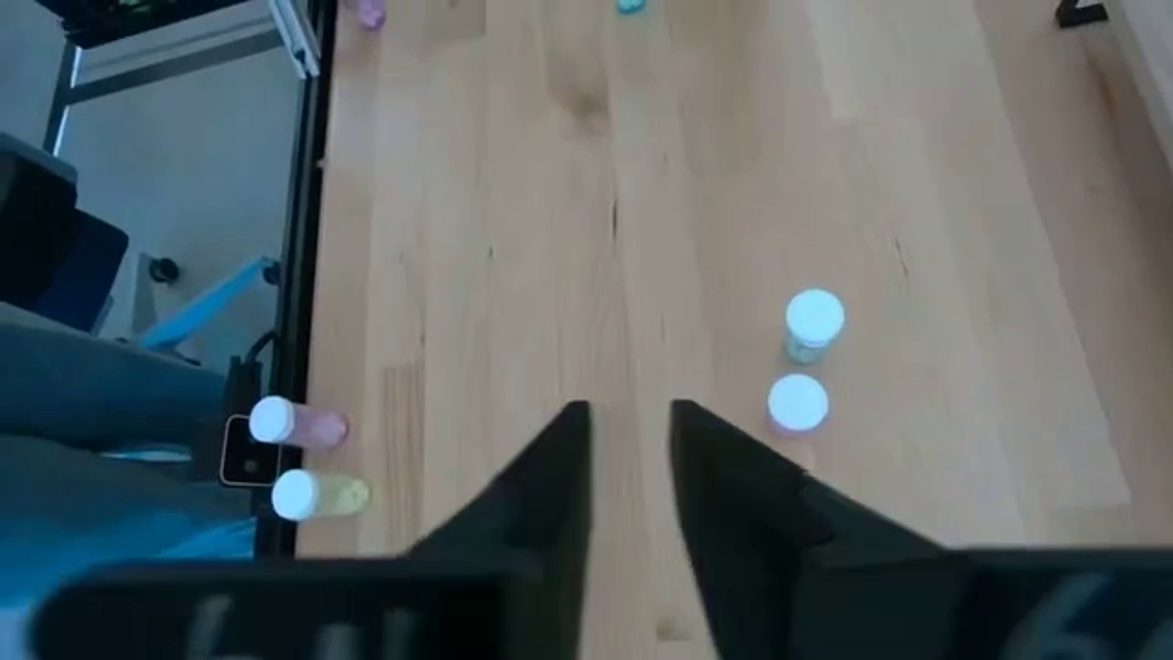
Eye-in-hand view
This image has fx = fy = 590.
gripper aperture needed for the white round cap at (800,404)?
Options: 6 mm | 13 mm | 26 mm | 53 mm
26 mm
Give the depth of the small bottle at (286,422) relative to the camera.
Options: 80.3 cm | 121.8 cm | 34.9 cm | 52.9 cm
34.9 cm
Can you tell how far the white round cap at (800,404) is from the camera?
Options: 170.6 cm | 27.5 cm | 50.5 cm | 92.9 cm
27.5 cm
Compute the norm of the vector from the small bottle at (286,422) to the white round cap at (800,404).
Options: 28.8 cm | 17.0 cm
28.8 cm
